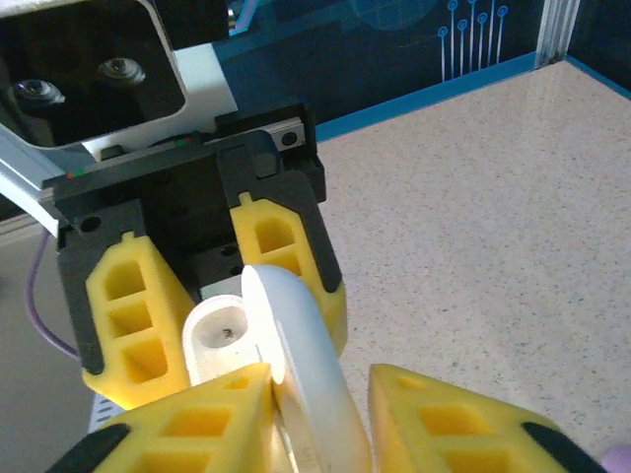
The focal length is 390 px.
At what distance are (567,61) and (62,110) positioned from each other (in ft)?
2.858

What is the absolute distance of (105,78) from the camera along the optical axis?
0.275 feet

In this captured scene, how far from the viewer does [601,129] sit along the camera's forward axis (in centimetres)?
56.3

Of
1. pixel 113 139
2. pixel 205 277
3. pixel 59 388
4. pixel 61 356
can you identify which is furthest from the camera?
pixel 61 356

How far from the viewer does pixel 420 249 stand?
50.4 cm

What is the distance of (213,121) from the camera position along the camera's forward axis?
0.437ft

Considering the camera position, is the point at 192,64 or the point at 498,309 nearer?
the point at 192,64

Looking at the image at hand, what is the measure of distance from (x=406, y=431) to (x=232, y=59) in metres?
0.697

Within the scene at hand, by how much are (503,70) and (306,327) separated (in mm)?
823

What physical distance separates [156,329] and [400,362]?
359 millimetres

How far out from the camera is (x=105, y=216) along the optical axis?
115 millimetres

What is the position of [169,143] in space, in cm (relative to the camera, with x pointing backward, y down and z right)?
(-12.8, -3.2, -4.9)

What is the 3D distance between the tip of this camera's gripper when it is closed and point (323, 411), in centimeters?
2.1

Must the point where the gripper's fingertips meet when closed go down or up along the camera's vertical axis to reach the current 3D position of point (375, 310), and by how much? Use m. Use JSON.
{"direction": "down", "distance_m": 0.050}

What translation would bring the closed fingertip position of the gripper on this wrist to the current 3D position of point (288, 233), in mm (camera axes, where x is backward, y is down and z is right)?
(-23, -37, -10)

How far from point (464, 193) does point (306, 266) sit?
49.4 centimetres

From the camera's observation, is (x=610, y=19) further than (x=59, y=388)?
Yes

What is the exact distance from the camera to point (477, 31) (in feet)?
2.299

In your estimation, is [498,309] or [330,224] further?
[330,224]

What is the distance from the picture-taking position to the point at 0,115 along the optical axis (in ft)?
0.272

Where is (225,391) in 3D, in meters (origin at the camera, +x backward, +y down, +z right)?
(-0.075, 0.030, -0.018)

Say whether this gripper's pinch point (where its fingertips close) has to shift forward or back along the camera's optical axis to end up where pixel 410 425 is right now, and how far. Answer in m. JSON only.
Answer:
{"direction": "back", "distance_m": 0.030}

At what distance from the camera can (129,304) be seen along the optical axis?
103 millimetres

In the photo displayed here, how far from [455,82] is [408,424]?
0.801m

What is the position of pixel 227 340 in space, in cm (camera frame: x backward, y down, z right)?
(-9.8, 2.5, -2.3)

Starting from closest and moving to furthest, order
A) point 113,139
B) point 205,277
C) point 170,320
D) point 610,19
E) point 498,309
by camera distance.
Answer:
point 170,320, point 113,139, point 205,277, point 498,309, point 610,19

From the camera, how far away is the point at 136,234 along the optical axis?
0.111 meters
